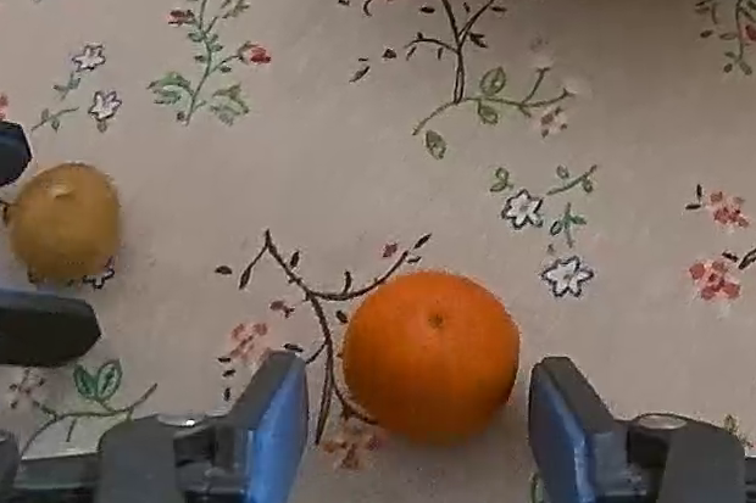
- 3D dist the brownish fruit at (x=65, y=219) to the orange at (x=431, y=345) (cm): 8.8
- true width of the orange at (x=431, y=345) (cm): 2.8
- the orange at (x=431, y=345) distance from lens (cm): 13.9
